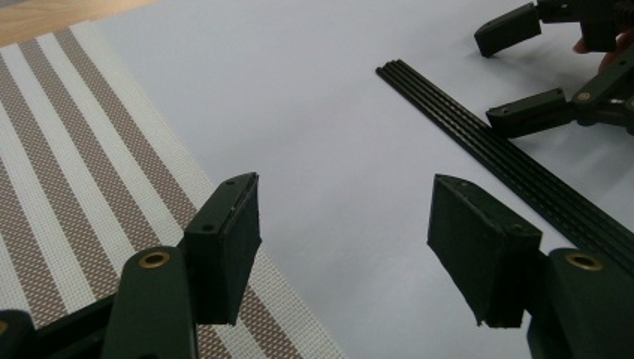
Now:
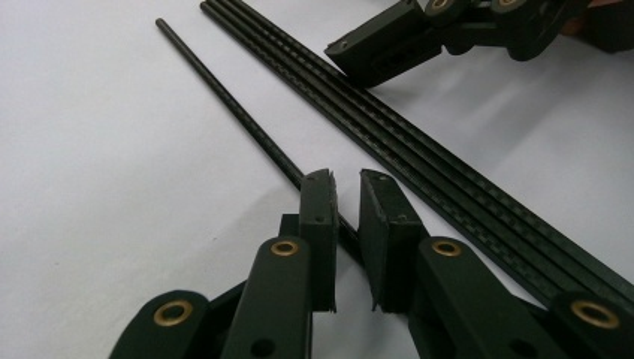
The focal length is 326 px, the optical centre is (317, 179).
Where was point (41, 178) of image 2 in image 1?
[304, 178]
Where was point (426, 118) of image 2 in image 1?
[548, 163]
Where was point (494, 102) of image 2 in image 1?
[593, 155]
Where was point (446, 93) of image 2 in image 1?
[559, 146]
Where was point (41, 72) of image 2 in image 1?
[283, 108]
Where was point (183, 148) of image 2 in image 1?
[391, 168]
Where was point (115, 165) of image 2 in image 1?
[350, 174]
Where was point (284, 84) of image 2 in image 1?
[448, 131]
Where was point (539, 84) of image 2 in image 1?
[624, 145]
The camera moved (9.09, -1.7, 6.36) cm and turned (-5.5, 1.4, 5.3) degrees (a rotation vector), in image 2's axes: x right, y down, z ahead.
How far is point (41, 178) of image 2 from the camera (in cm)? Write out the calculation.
Same point in image 1: (304, 178)
Lens distortion: small
Without the rotation = (304, 178) rotated by (5.5, -1.4, -5.3) degrees = (294, 148)
Disparity in x = 294 - 41 = 253 px
Pixels from centre = 294 - 317 = -23 px
Depth = (focal length * move right - pixels from centre * move ahead) / disparity = (326 * 9.09 - (-23) * 6.36) / 253 = (2963.34 - (-146.28)) / 253 = 3109.62 / 253 = 12.3 cm
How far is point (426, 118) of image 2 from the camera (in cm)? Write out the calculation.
Same point in image 1: (548, 163)
Lens distortion: small
Without the rotation = (548, 163) rotated by (5.5, -1.4, -5.3) degrees = (535, 111)
Disparity in x = 535 - 426 = 109 px
Pixels from centre = 535 - 317 = 218 px
Depth = (focal length * move right - pixels from centre * move ahead) / disparity = (326 * 9.09 - 218 * 6.36) / 109 = (2963.34 - 1386.48) / 109 = 1576.86 / 109 = 14.5 cm
